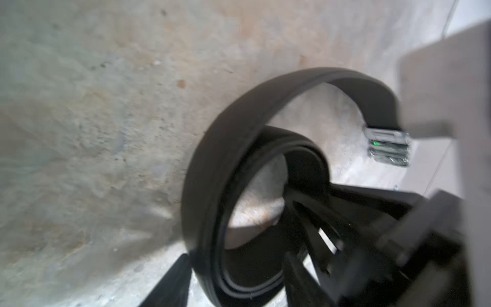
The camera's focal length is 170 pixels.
Should the hand be moved left or right to match up with the silvery buckle?
(a) left (b) right
Answer:
b
What's the along-axis gap between the gripper tips and the silvery buckle?
(a) 6.1cm (b) 11.9cm
Answer:
b
wrist cam says up or down from the tool axis for the silvery buckle?
(a) down (b) up
Answer:
b
